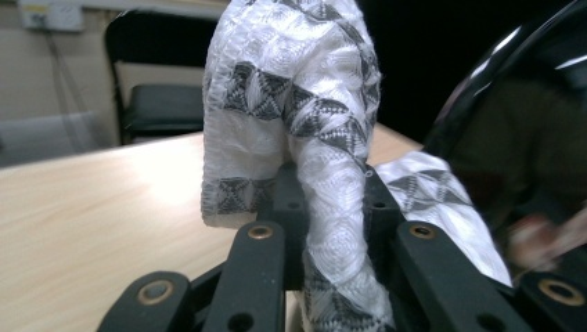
[INFO] lens-to-patterned cloth at pixel 298,125 distance (centimeters): 8.5
[INFO] the patterned cloth at pixel 298,125 to pixel 51,104 dist (centimeters): 148.8
[INFO] camera range to pixel 100,191 (centimeters): 33.8
[INFO] pixel 166,255 camera distance (centimeters): 28.2
[INFO] distance camera to pixel 169,157 (centimeters): 41.9
[INFO] distant one of pixel 92,199, pixel 51,104: pixel 51,104
[INFO] pixel 201,224 to pixel 296,244 depth separation (centimeters): 24.5
